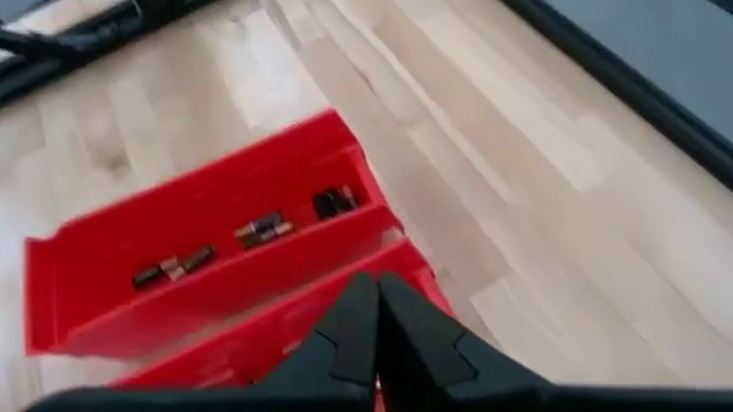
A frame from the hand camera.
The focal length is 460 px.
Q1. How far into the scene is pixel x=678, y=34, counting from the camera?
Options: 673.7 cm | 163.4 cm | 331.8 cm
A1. 163.4 cm

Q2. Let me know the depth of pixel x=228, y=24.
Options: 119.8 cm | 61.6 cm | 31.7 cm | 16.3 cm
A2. 61.6 cm

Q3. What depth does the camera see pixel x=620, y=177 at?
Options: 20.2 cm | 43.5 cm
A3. 43.5 cm

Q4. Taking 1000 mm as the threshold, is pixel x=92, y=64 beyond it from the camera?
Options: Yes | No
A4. No

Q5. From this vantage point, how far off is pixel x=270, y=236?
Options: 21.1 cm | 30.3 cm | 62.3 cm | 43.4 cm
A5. 43.4 cm

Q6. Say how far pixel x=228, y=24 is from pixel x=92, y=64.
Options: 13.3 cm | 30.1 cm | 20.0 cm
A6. 20.0 cm

